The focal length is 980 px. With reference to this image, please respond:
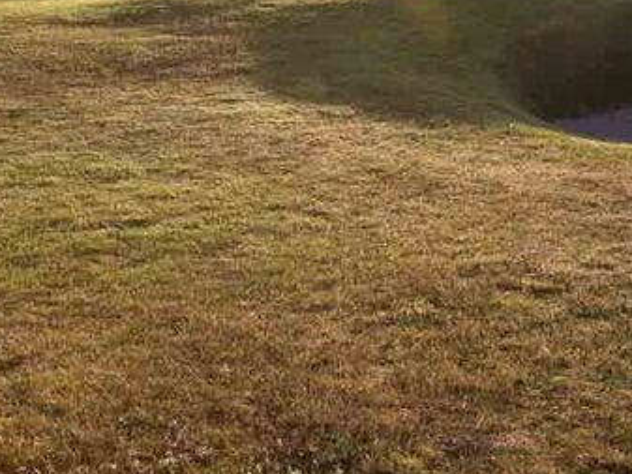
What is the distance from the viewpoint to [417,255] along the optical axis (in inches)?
453

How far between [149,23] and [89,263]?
1474 centimetres

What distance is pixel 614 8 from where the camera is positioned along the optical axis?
1006 inches

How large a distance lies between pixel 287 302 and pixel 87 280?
2.24m

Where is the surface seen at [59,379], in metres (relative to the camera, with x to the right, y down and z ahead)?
(-2.23, 1.24, 8.33)

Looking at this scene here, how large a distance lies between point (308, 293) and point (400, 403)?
2430 millimetres

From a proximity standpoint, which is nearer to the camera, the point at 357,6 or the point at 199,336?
the point at 199,336

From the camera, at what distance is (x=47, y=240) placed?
1158 centimetres

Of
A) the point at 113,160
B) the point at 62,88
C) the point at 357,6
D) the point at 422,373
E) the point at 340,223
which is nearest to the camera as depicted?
the point at 422,373

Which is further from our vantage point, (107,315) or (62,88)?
(62,88)

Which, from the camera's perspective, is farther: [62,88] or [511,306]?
[62,88]

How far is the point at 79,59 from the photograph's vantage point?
67.5 ft

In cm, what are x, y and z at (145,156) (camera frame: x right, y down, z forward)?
(-266, -126, 1500)

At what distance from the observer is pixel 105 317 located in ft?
31.6

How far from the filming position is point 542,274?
1106 cm

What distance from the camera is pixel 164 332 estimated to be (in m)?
9.34

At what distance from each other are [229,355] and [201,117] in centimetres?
902

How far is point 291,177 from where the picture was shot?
14338 mm

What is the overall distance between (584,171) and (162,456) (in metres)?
9.98

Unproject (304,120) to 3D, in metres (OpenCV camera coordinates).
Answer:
(-0.22, -2.06, 17.32)

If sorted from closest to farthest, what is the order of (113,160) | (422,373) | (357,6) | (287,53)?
(422,373)
(113,160)
(287,53)
(357,6)

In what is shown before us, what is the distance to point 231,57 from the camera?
2152cm

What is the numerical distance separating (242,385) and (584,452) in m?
2.73
